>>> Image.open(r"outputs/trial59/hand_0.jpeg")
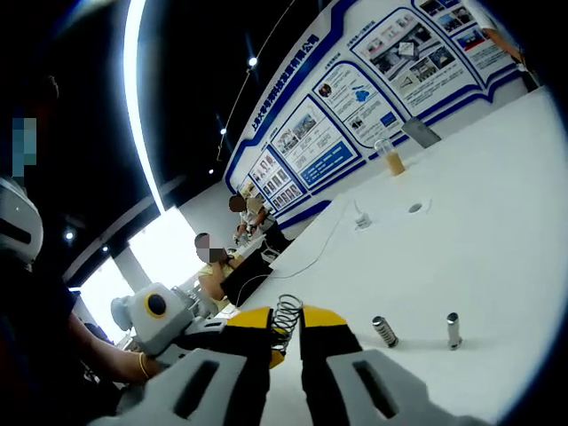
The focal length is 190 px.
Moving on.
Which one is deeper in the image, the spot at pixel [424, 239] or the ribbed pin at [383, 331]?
I'd go with the spot at pixel [424, 239].
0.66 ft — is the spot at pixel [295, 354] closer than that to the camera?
No.
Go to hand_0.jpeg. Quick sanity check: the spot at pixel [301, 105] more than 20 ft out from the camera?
No.
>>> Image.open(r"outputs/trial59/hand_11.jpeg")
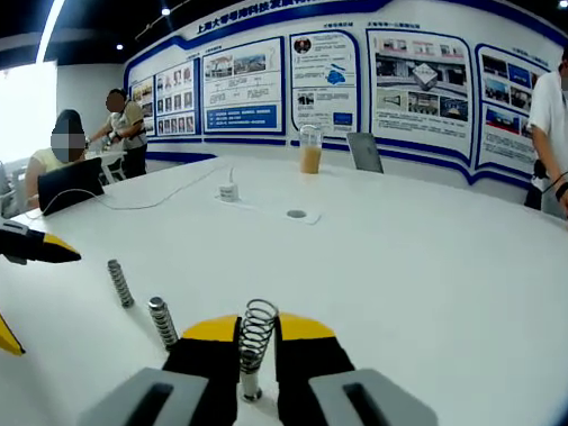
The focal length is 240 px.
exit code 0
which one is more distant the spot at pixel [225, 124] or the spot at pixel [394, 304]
The spot at pixel [225, 124] is the more distant one.
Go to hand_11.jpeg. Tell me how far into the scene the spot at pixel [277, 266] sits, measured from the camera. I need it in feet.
Estimated at 1 ft.
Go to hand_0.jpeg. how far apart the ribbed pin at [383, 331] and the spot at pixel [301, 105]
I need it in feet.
It's about 9 ft.
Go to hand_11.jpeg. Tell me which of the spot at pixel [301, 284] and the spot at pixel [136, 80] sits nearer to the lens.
The spot at pixel [301, 284] is in front.
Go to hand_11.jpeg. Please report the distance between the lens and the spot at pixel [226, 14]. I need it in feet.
Roughly 7 ft from the viewpoint.
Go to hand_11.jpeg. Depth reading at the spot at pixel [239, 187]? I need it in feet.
Around 2 ft.
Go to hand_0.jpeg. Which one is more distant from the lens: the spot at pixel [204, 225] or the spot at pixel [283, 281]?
The farther one is the spot at pixel [204, 225].
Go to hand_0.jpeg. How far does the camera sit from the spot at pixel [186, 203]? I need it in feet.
The spot at pixel [186, 203] sits about 15 ft away.
